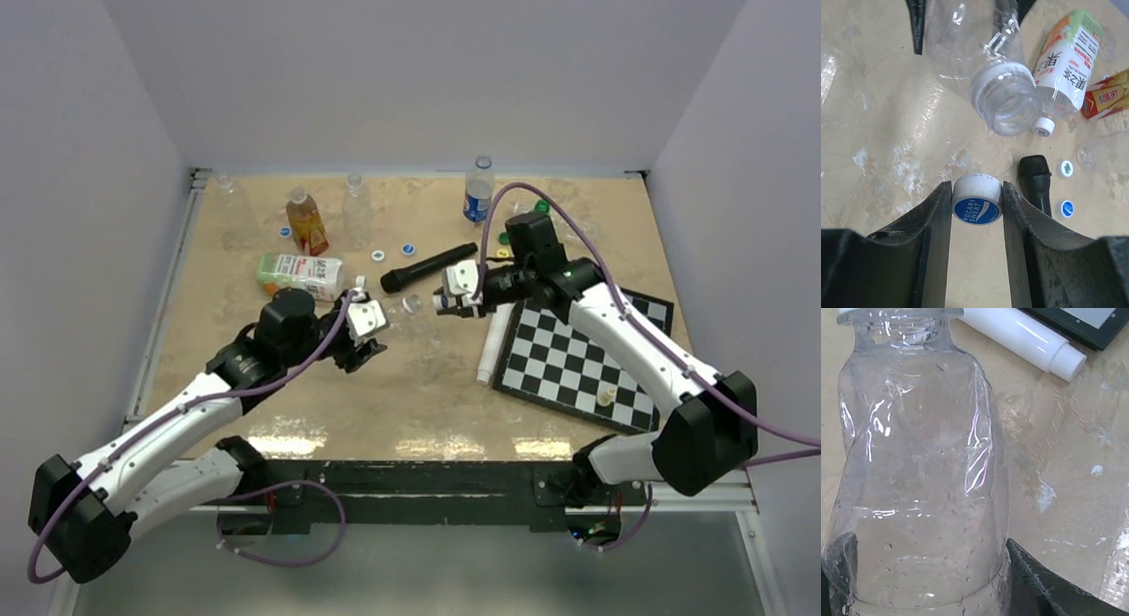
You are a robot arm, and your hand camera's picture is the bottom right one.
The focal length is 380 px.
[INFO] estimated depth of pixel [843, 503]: 3 in.
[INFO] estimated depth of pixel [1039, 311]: 14 in.
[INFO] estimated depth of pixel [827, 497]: 13 in.
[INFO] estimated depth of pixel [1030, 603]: 4 in.
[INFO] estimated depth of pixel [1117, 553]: 12 in.
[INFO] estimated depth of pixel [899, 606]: 3 in.
